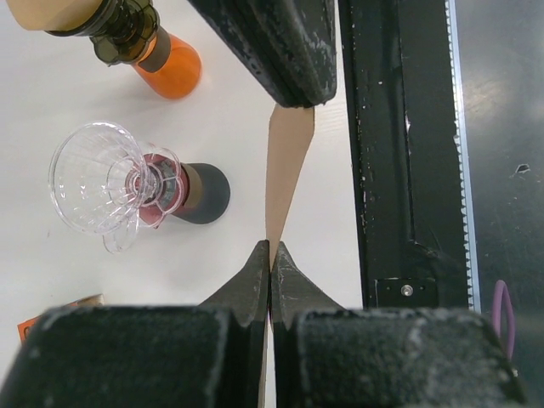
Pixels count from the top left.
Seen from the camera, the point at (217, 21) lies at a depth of 6.3 cm.
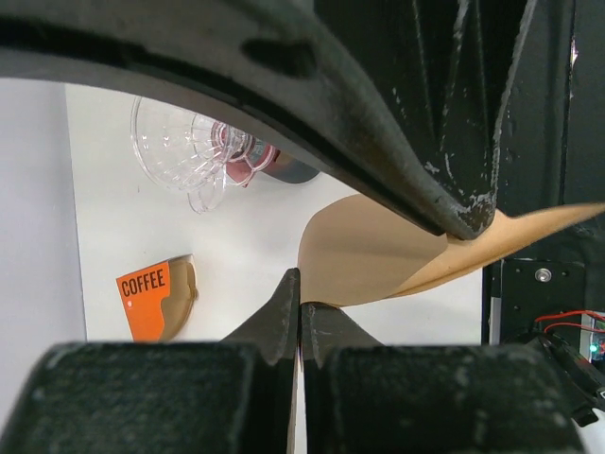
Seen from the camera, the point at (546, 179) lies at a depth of 36.4 cm.
